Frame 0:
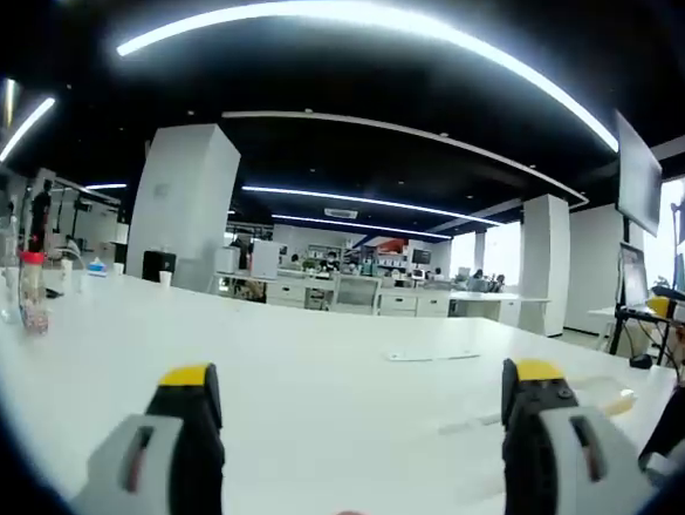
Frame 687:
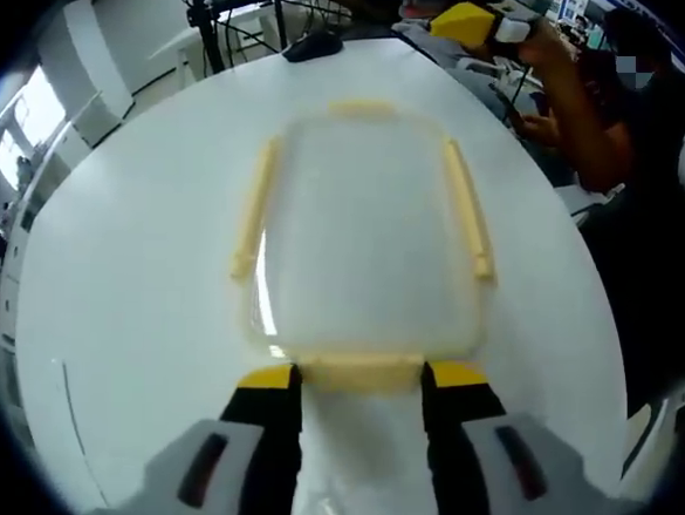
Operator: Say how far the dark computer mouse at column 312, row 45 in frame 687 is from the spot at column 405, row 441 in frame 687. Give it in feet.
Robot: About 1.5 ft
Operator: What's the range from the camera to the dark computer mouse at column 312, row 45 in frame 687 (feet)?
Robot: About 0.9 ft
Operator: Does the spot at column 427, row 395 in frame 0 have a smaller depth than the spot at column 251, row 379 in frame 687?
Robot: Nope
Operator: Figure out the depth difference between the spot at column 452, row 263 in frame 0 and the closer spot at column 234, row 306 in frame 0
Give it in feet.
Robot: About 15.1 ft
